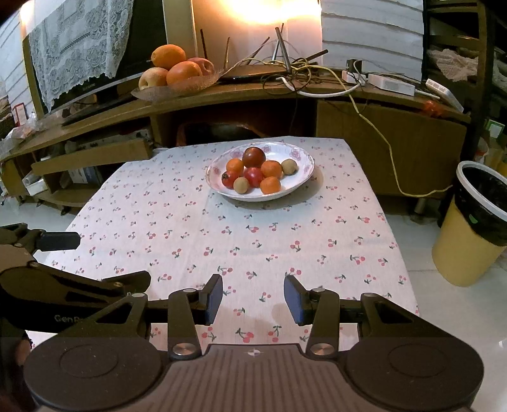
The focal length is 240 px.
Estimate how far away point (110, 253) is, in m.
0.312
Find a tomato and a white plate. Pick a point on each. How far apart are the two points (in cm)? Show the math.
Tomato: at (254, 175), depth ≈ 37.4 cm
White plate: at (277, 151), depth ≈ 44.3 cm
Difference across the image ≈ 7.7 cm
Depth difference = 44.3 − 37.4 = 6.9 cm
Total distance = √(difference across the image² + depth difference²) = √(7.7² + 6.9²) = 10.3 cm
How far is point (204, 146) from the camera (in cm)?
55.0
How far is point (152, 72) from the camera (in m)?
0.438
